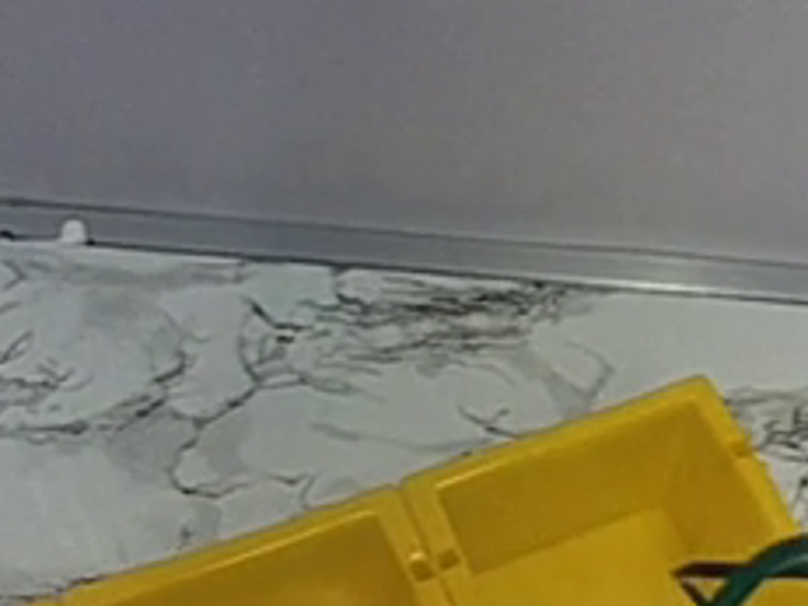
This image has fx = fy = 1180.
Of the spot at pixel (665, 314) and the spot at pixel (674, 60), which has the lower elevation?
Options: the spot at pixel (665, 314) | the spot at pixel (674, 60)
the spot at pixel (665, 314)
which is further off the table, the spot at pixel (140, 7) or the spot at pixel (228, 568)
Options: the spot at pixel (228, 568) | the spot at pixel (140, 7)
the spot at pixel (140, 7)
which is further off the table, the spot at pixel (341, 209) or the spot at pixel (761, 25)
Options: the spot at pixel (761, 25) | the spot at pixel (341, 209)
the spot at pixel (761, 25)
